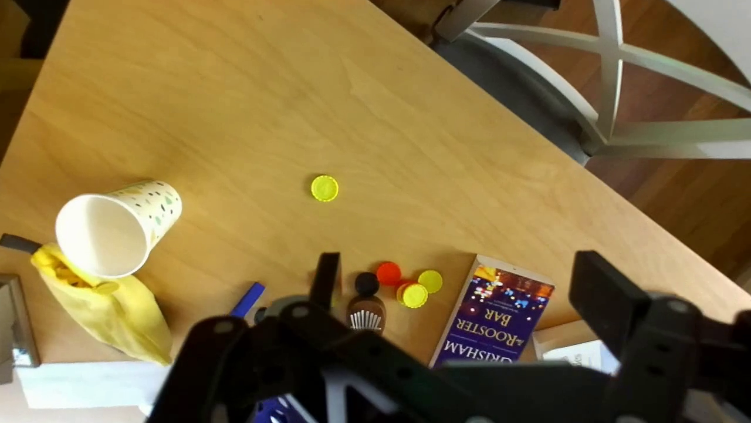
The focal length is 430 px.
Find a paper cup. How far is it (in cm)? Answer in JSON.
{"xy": [113, 224], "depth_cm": 49.2}
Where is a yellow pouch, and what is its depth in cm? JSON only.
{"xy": [113, 307], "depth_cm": 52.7}
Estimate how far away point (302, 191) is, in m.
0.521
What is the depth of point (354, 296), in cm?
56.3
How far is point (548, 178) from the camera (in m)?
0.508
